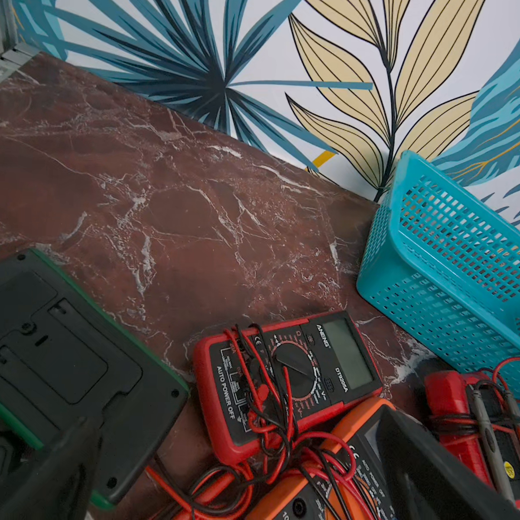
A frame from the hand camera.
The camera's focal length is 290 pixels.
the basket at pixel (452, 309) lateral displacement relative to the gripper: right by 23.3 cm
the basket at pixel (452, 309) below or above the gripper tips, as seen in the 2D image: above
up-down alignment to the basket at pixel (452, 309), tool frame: down by 10.2 cm
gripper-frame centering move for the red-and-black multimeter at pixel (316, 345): right by 7.5 cm, down by 11.1 cm
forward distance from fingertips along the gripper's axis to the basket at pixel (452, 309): 19.8 cm
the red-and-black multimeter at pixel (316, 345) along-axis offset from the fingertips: 15.5 cm
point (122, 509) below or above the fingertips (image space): below
